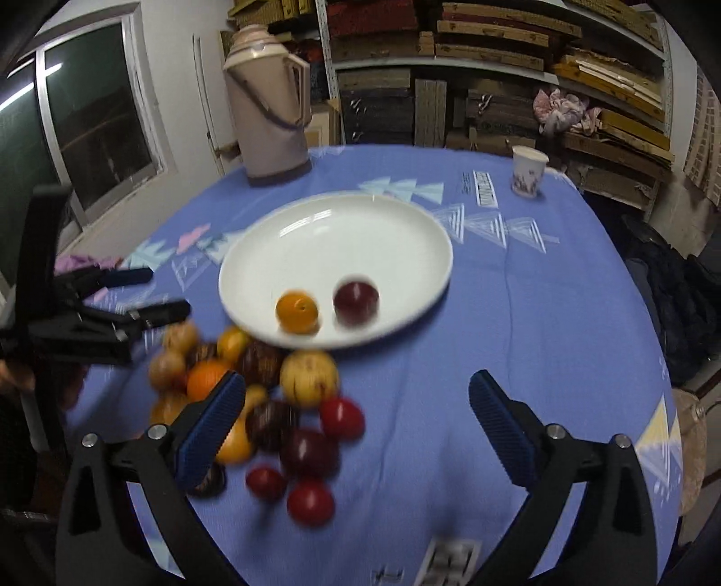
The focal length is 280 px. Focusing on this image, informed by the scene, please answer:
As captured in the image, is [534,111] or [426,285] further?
[534,111]

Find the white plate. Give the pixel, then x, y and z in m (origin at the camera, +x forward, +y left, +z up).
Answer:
[338, 235], at (0.359, 0.023, 0.082)

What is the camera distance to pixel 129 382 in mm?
224

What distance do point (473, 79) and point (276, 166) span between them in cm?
115.7

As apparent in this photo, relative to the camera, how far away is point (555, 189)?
1.428 feet

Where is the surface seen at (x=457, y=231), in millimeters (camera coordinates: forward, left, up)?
(354, -138, 90)

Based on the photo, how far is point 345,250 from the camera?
335 millimetres

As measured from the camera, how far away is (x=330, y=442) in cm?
16.0

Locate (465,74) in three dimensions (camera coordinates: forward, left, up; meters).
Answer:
(0.949, -0.536, 1.091)

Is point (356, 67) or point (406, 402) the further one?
point (356, 67)

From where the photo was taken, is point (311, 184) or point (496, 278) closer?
point (496, 278)

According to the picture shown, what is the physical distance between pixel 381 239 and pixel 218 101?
1634 mm

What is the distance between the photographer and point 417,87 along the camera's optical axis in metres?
1.069

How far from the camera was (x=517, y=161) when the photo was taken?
1.286 feet

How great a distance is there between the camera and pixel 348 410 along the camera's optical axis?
6.81 inches

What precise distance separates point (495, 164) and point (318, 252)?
1.626ft

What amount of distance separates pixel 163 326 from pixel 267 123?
1.562ft

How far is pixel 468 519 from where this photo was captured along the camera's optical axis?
127mm
